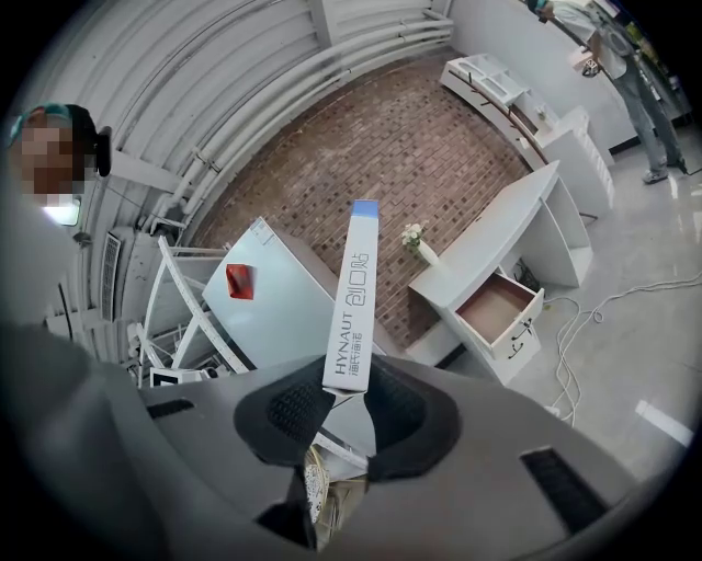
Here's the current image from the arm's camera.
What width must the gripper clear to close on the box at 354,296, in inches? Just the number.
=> 0.9
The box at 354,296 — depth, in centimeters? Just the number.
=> 10.0
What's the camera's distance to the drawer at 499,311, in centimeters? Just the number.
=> 61.1
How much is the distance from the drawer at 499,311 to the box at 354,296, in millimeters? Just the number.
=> 860
